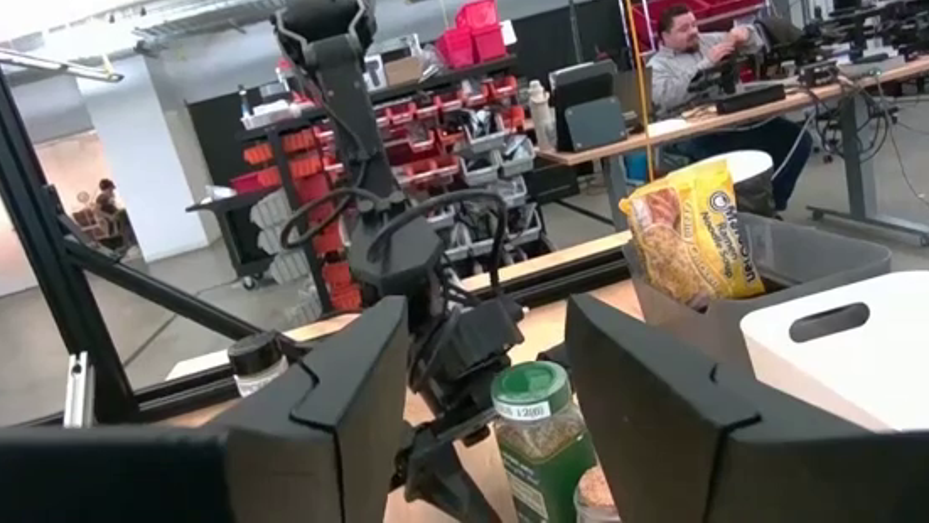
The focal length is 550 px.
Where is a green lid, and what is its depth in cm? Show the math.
Position in the image: (528, 390)
Edges: (523, 363), (537, 419)
Size in the image = sqrt((537 - 523)^2 + (419 - 363)^2) = 58 px
Real size: about 3.4 cm
Distance from the camera = focal length * real size / size in the image = 550 * 3.4 / 58 = 32.2 cm
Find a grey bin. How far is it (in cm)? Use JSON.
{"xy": [810, 260], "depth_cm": 48.9}
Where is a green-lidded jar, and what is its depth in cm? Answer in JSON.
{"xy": [543, 441], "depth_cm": 29.5}
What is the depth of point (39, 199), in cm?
58.4
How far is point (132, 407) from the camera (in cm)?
64.5
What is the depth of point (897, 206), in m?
2.680
